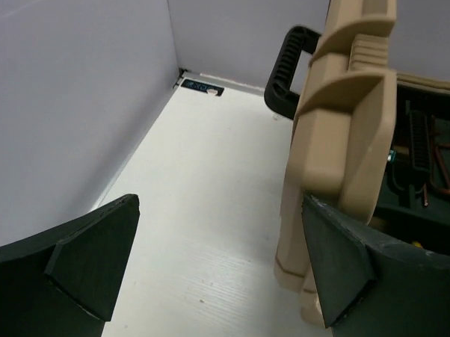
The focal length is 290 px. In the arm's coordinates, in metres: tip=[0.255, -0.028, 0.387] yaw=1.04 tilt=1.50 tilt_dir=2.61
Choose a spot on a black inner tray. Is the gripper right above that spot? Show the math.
Black inner tray: pixel (433, 225)
Where the gripper would land: (213, 318)
Offset right in the image ≈ 0.271 m
Offset up in the image ≈ 0.082 m
Image right, in the arm's axes = (cos(yaw), sin(yaw)) = (cos(1.04), sin(1.04)) = (0.506, 0.862)
Image up, in the arm's axes = (-sin(yaw), cos(yaw)) = (-0.862, 0.506)
Move = offset right · image right + offset up · image up = 0.271 · (0.506, 0.862) + 0.082 · (-0.862, 0.506) = (0.066, 0.275) m
New position = tip + move = (0.255, -0.028) + (0.066, 0.275) = (0.321, 0.247) m
Length of the move = √(0.066² + 0.275²) = 0.283 m
Lined up (within 0.02 m)? 0.283 ≥ 0.02, so no
